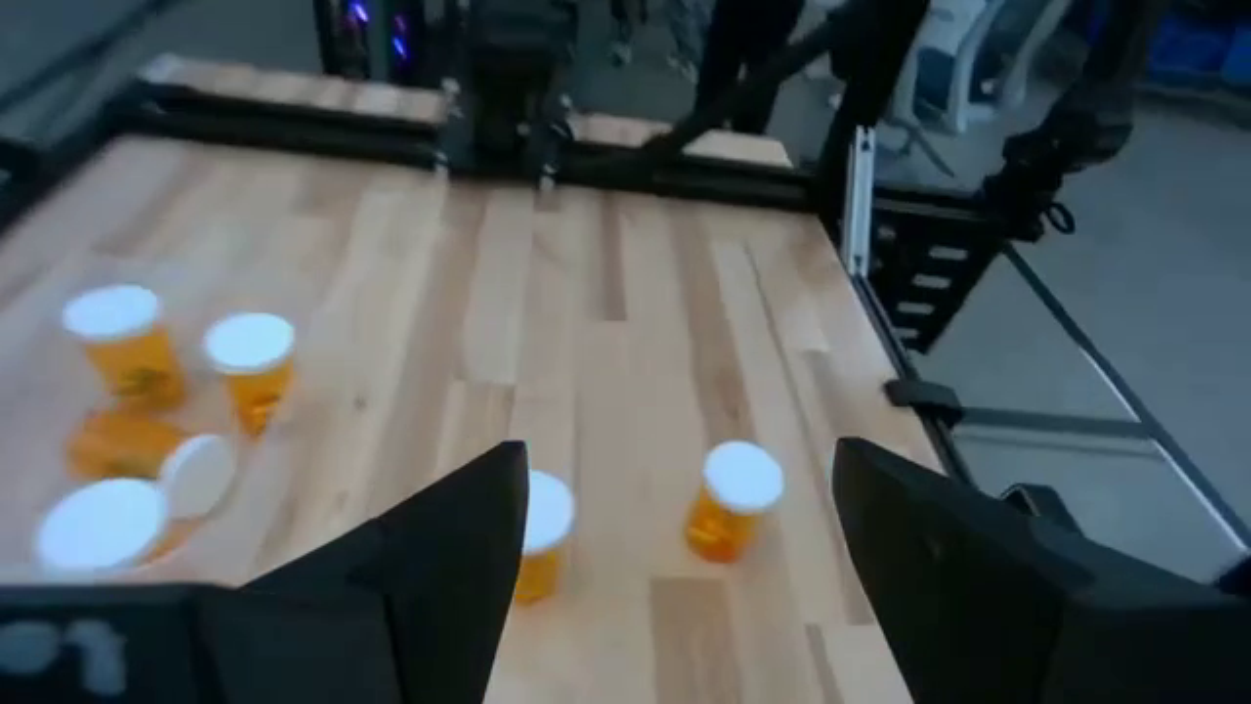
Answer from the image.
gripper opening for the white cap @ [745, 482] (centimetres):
4.4
